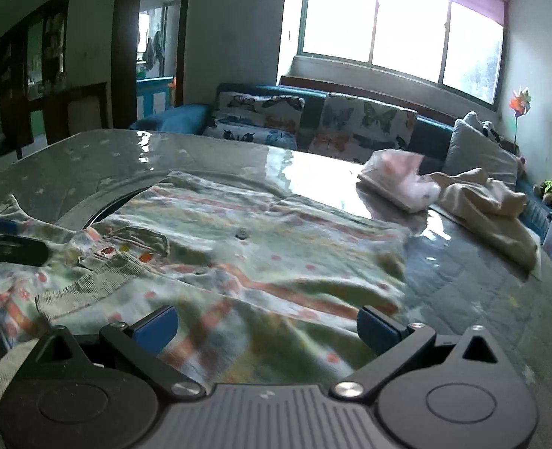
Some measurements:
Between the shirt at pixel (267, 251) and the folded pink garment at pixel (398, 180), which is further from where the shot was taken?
The folded pink garment.
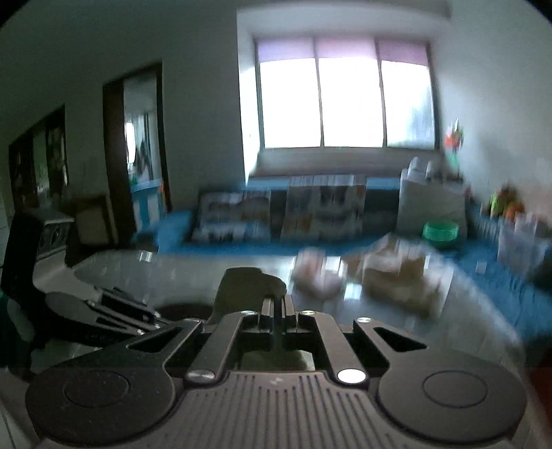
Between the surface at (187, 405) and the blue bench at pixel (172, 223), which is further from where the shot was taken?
The blue bench at pixel (172, 223).
